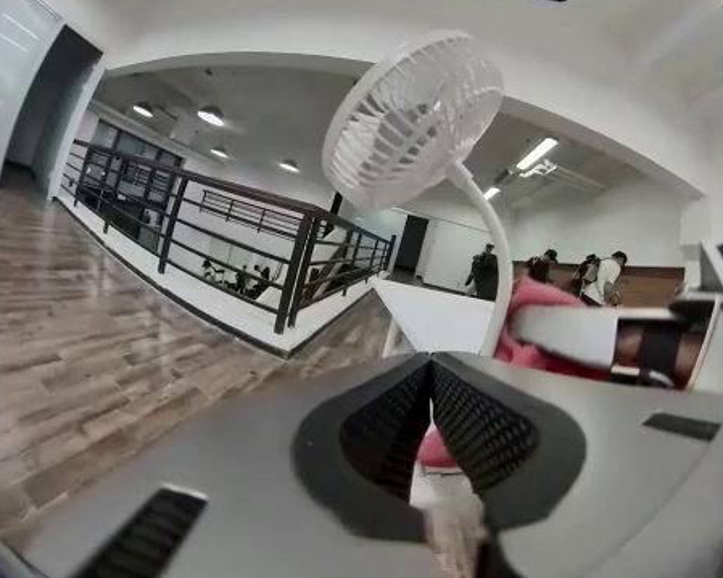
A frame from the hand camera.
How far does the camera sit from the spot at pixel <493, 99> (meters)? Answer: Somewhere near 0.107 meters.
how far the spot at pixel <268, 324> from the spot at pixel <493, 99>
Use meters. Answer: I get 1.899 meters.
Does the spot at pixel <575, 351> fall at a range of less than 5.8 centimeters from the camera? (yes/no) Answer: no
